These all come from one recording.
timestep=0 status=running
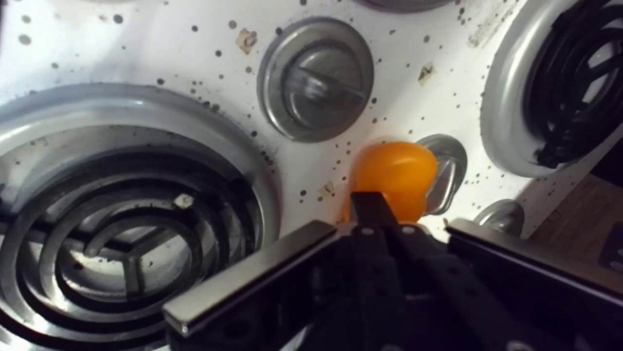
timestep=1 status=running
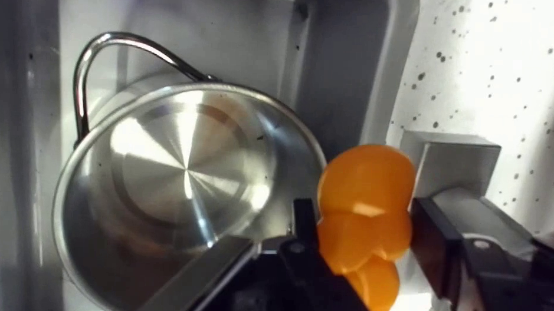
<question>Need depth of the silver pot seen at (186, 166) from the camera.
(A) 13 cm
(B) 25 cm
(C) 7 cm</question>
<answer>(B) 25 cm</answer>
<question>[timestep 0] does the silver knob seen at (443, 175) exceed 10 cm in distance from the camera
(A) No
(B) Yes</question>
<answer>(B) Yes</answer>
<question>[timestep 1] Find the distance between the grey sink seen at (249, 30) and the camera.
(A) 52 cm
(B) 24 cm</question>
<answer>(B) 24 cm</answer>
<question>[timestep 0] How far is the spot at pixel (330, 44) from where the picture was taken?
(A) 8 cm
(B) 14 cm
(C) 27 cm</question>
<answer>(B) 14 cm</answer>
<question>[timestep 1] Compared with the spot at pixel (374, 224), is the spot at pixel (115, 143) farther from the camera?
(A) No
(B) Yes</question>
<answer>(B) Yes</answer>
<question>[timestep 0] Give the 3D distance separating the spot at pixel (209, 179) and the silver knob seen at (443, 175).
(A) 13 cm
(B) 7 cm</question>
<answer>(A) 13 cm</answer>
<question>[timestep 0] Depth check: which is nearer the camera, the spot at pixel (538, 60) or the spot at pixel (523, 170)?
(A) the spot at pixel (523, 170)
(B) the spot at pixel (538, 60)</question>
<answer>(B) the spot at pixel (538, 60)</answer>
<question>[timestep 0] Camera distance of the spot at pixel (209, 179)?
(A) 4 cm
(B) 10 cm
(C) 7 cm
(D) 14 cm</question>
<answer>(D) 14 cm</answer>
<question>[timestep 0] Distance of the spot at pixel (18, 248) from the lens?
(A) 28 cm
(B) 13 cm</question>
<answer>(B) 13 cm</answer>
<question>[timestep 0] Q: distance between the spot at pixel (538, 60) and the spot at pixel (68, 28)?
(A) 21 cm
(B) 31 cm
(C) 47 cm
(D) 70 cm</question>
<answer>(A) 21 cm</answer>
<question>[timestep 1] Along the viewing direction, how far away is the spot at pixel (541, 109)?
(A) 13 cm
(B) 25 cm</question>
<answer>(B) 25 cm</answer>
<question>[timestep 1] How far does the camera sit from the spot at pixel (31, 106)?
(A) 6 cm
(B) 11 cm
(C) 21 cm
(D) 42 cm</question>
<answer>(C) 21 cm</answer>
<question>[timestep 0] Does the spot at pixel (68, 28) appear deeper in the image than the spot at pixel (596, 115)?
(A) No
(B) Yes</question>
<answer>(A) No</answer>
